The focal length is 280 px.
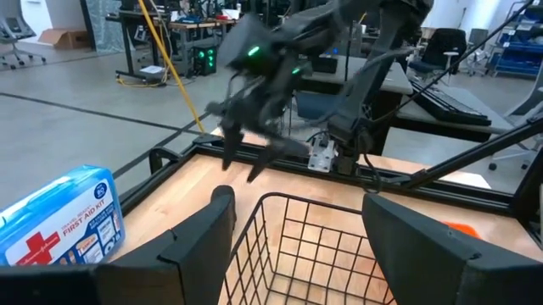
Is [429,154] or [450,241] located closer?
[450,241]

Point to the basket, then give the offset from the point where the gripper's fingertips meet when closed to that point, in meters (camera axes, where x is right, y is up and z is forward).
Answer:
(310, 253), offset (0.048, -0.138, 0.327)

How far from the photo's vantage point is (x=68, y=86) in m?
3.649

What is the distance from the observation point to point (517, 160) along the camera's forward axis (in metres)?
2.611

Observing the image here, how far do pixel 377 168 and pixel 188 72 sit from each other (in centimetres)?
447.9

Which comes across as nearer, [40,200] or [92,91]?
[40,200]

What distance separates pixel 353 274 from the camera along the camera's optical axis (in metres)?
0.408

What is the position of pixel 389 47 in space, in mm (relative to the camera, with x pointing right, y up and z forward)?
(213, 200, 504)

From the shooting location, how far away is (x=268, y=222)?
0.492 metres

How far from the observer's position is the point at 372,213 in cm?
9.8

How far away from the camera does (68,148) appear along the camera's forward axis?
2.273 metres

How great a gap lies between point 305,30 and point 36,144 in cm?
278.0

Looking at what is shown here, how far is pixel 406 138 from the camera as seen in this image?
263.6 cm

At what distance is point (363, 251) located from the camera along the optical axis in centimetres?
45.1

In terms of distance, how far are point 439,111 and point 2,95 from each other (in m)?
4.432

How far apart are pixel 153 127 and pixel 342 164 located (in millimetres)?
2587

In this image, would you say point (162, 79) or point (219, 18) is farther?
point (219, 18)

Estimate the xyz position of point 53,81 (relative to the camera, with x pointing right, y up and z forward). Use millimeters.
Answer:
(-3067, 1021, 3772)
